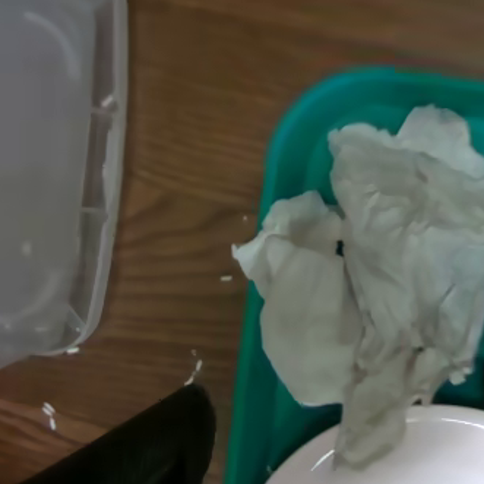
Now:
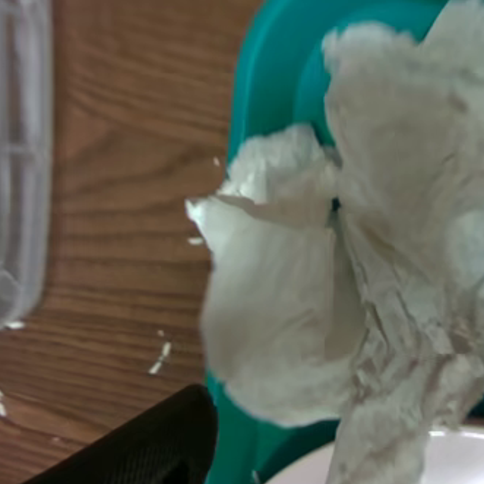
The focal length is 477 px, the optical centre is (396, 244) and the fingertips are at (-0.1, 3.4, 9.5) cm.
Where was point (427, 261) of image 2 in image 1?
[405, 279]
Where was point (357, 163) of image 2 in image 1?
[355, 215]
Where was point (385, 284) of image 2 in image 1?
[376, 295]
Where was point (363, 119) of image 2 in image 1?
[358, 186]
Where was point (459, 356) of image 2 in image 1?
[428, 349]
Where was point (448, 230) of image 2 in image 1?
[417, 260]
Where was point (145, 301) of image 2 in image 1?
[183, 328]
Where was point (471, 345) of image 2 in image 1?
[436, 343]
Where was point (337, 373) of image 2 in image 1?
[342, 360]
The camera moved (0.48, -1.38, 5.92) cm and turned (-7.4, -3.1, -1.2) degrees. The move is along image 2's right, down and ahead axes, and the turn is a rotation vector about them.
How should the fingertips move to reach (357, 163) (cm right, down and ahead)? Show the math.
Match in image 1: (355, 215)
Lens distortion: small
Corrected for the turn = (355, 215) rotated by (7.4, 3.1, 1.2) degrees = (382, 152)
Parallax in x = 382 - 357 = 25 px
Pixels from centre = 382 - 396 = -14 px
Depth = (focal length * move right - pixels from centre * move ahead) / parallax = (477 * 0.48 - (-14) * 5.92) / 25 = (228.96 - (-82.88)) / 25 = 311.84 / 25 = 12.5 cm
Right of the camera = (x - centre x) * depth / focal length = (357 - 396) * 12.5 / 477 = -1.0 cm
Down from the camera = (y - centre y) * depth / focal length = (163 - 244) * 12.5 / 477 = -2.1 cm
From the fingertips = (right, down, depth) - fingertips = (-1.0, -2.1, 12.5) - (-0.1, 3.4, 9.5) = (-0.9, -5.5, 3.0) cm
Between the fingers? no
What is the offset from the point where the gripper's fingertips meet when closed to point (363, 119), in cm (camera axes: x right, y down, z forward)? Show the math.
Match in image 1: (358, 186)
Lens distortion: small
Corrected for the turn = (358, 186) rotated by (7.4, 3.1, 1.2) degrees = (385, 122)
Parallax in x = 385 - 363 = 22 px
Pixels from centre = 385 - 396 = -11 px
Depth = (focal length * move right - pixels from centre * move ahead) / parallax = (477 * 0.48 - (-11) * 5.92) / 22 = (228.96 - (-65.12)) / 22 = 294.08 / 22 = 13.4 cm
Right of the camera = (x - centre x) * depth / focal length = (363 - 396) * 13.4 / 477 = -0.9 cm
Down from the camera = (y - centre y) * depth / focal length = (119 - 244) * 13.4 / 477 = -3.5 cm
From the fingertips = (right, down, depth) - fingertips = (-0.9, -3.5, 13.4) - (-0.1, 3.4, 9.5) = (-0.8, -6.9, 3.9) cm
Between the fingers? no
